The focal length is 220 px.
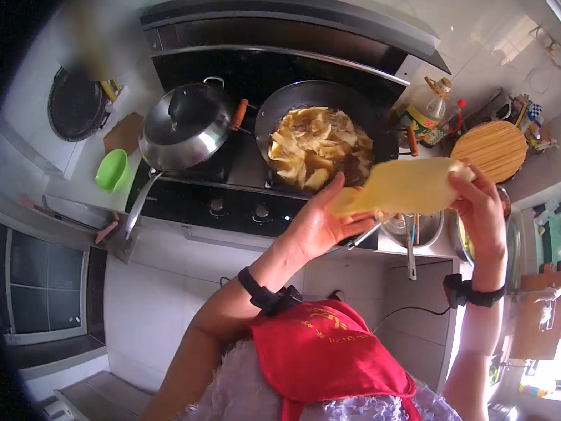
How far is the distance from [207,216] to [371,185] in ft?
1.720

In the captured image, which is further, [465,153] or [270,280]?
[465,153]

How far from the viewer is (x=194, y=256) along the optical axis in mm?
1345

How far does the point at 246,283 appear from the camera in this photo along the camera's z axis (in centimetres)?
32.3

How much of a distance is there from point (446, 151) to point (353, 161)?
0.572m

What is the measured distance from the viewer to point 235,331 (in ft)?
0.891

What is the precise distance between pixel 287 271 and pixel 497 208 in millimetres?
316

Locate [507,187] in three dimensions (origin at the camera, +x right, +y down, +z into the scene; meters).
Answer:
(1.075, -0.129, 0.630)

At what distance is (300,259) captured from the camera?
1.049 feet

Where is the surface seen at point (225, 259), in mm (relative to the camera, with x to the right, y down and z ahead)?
(-368, 317, 1399)

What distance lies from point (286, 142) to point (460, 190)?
1.628ft

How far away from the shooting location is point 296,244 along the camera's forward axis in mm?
317

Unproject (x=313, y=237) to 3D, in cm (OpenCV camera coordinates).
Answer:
(4.8, 4.0, 32.1)

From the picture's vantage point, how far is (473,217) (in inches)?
8.19

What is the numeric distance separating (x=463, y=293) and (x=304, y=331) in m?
0.261

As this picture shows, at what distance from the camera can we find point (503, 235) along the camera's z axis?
0.173 m

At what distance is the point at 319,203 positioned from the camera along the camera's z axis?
0.313m

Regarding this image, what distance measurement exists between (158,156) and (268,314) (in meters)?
0.506

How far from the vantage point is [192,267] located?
1.367 meters
